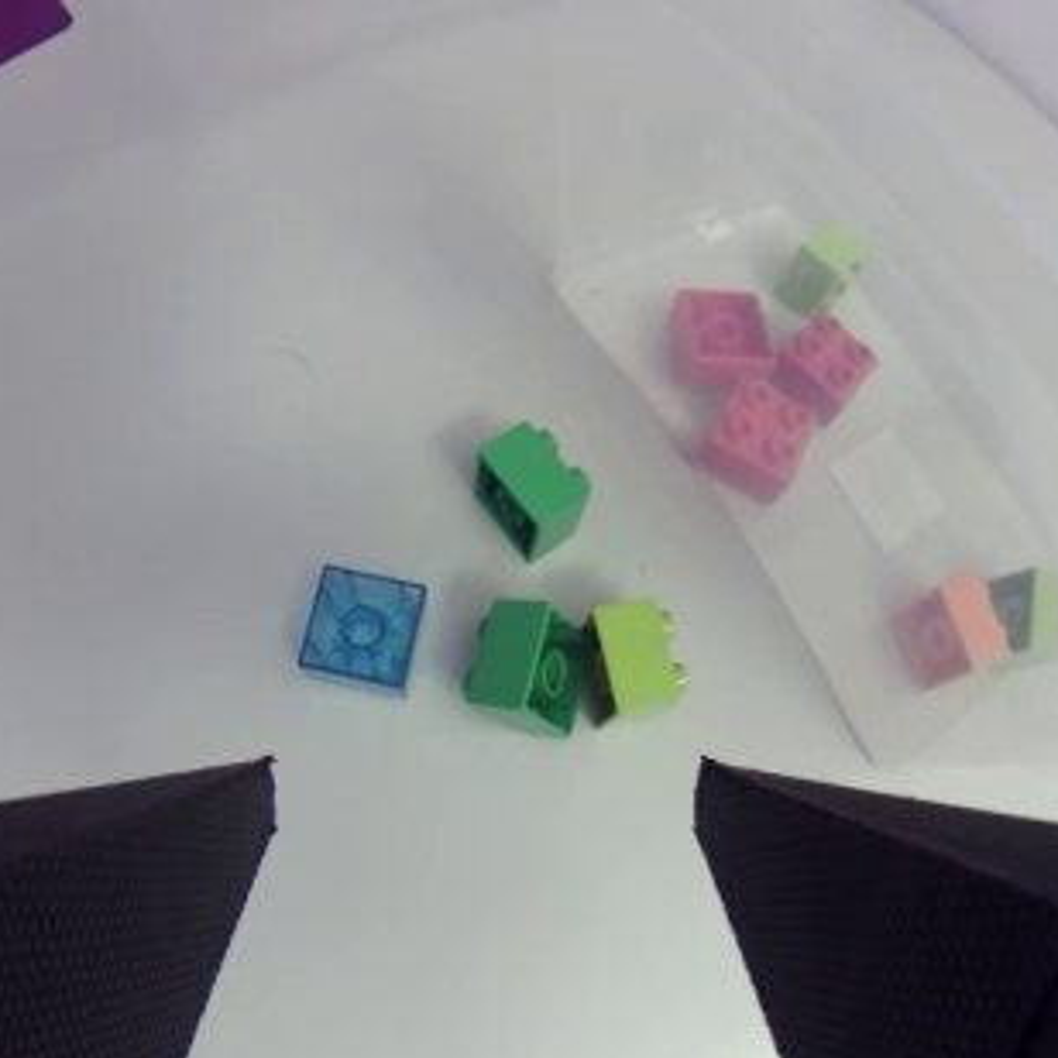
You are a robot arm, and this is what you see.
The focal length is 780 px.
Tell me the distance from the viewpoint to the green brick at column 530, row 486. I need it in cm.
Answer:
Around 23.0 cm.
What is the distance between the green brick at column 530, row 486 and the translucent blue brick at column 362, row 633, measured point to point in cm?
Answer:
Around 6.6 cm.
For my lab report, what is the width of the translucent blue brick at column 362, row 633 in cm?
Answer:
Around 3.2 cm.
